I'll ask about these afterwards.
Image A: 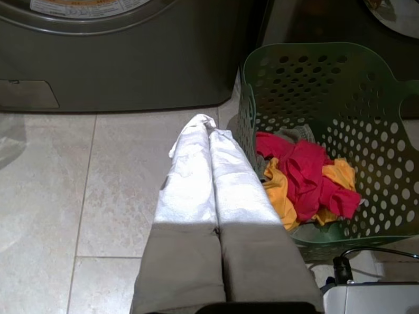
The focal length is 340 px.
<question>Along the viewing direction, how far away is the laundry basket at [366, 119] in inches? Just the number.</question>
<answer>27.7</answer>
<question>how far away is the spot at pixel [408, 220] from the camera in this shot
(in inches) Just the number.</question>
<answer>24.2</answer>
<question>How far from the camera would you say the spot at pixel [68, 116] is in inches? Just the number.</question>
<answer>35.2</answer>
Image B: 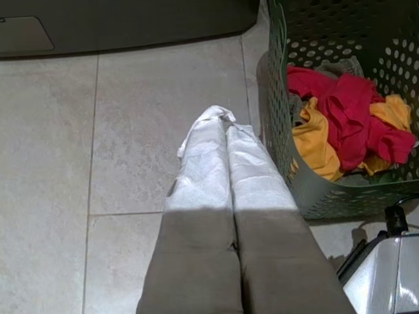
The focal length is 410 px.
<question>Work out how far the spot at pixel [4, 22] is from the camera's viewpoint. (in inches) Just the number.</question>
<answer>31.1</answer>
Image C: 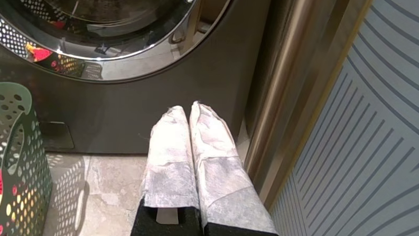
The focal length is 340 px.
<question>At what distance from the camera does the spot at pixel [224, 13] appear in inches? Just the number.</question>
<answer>25.9</answer>
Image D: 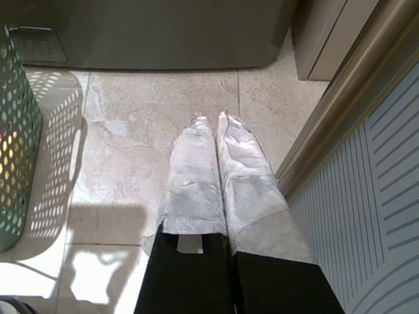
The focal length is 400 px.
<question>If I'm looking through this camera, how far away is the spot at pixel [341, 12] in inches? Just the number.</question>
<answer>26.7</answer>
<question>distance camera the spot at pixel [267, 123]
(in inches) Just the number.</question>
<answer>32.2</answer>
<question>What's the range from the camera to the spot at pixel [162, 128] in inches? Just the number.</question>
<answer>31.7</answer>
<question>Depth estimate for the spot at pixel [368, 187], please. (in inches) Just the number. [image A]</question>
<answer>27.2</answer>
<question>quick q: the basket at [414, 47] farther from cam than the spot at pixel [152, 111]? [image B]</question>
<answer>no</answer>
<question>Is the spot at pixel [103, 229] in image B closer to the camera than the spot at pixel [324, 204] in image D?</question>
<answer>no</answer>
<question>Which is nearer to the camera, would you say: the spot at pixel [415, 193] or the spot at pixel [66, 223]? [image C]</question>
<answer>spot at pixel [415, 193]</answer>
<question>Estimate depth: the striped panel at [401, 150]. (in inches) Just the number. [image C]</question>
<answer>10.5</answer>
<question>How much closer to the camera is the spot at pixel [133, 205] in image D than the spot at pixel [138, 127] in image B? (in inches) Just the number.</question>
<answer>4.7</answer>
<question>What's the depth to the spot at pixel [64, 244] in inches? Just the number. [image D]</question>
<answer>27.8</answer>
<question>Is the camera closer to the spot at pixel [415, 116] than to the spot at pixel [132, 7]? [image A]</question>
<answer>no</answer>
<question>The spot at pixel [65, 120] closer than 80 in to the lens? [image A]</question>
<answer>yes</answer>
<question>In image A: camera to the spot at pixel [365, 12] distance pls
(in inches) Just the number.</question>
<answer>25.6</answer>
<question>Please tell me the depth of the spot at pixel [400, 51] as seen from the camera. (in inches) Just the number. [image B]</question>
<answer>29.0</answer>
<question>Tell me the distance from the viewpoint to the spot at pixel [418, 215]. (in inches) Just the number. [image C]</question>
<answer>10.3</answer>
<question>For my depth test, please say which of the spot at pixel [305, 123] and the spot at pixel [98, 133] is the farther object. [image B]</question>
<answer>spot at pixel [98, 133]</answer>
